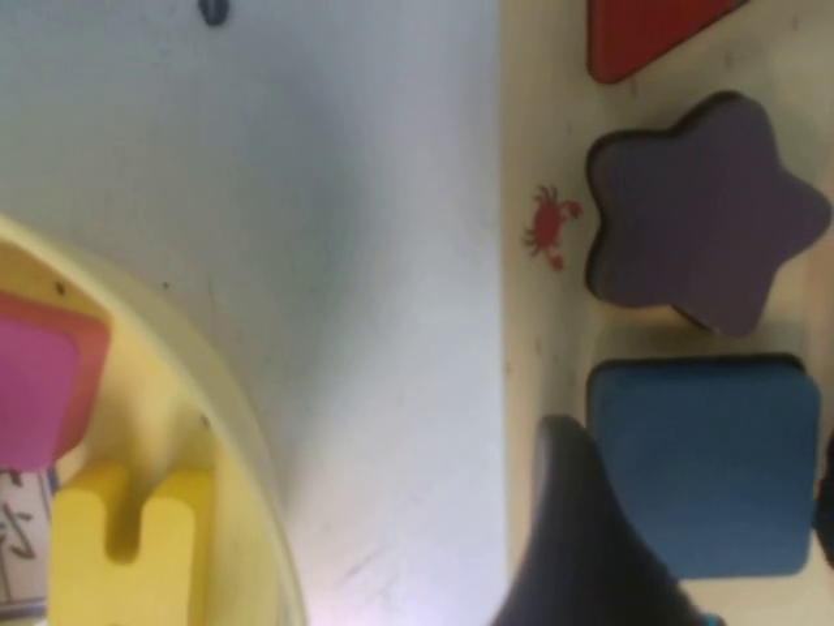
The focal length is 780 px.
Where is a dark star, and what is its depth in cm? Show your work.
Position in the image: (697, 215)
Endpoints: (586, 175), (819, 237)
Size in the image = sqrt((819 - 586)**2 + (237 - 175)**2) = 241 px
Physical size ~ 3.6 cm
Distance = focal length * physical size / size in the image = 780 * 3.6 / 241 = 11.7 cm
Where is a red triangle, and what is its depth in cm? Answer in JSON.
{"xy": [645, 31], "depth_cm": 11.7}
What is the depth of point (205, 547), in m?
0.13
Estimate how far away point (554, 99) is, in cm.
12.3
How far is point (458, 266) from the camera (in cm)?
12.8
